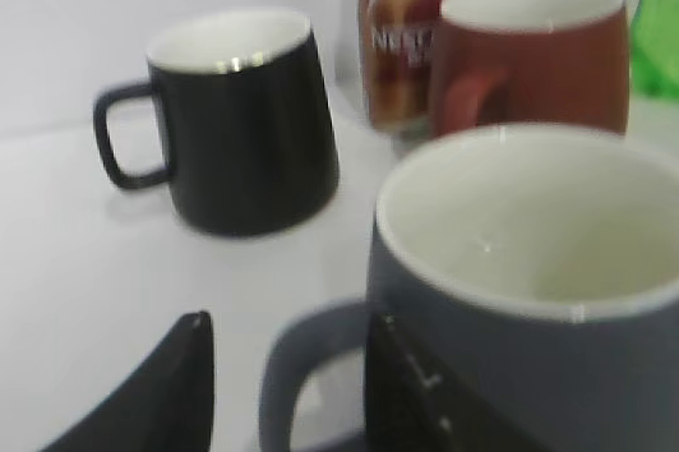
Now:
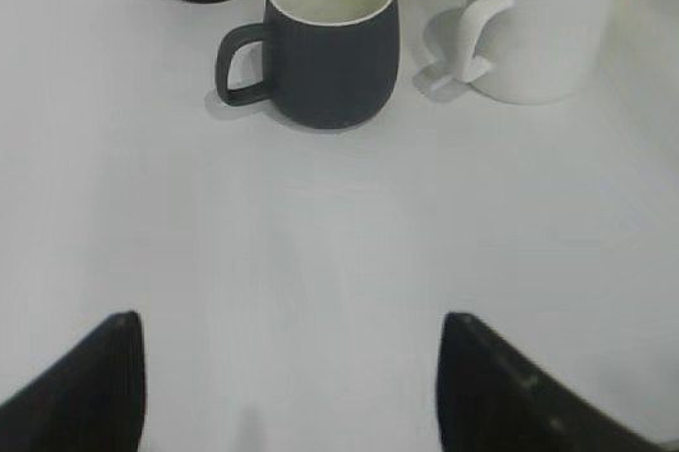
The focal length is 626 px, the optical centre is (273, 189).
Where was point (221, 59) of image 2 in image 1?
[273, 394]
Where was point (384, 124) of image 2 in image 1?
out of view
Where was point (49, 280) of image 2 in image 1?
out of view
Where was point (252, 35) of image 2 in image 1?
[342, 336]
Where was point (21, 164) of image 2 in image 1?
out of view
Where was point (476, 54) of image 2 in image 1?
out of view
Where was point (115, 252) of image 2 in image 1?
out of view
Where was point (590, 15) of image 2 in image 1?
out of view
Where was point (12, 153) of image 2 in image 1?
out of view
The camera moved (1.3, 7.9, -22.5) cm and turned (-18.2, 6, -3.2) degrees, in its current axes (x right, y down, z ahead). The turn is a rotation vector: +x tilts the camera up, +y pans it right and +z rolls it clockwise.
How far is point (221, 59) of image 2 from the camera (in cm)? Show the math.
Same point in image 1: (273, 394)
Lens distortion: small
Corrected for the turn = (273, 394) rotated by (18.2, -6, 3.2) degrees = (203, 187)
Parallax in y = 187 − 59 = 128 px
Pixels from centre = 187 − 189 = -2 px
Depth = (focal length × move down − pixels from centre × move ahead) / parallax = (626 × 7.9 − (-2) × (-22.5)) / 128 = (4945.4 − 45) / 128 = 4900.4 / 128 = 38.3 cm
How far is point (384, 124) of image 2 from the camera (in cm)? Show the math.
Same point in image 1: out of view, so can't triangulate
Depth by eye ≈ 41.2 cm
